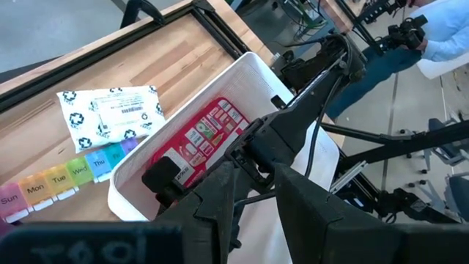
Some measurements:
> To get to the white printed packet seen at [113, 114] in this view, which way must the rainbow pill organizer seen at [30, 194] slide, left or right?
right
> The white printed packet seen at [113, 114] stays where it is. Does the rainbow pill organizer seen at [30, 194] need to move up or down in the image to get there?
up
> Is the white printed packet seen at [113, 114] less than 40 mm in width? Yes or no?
no
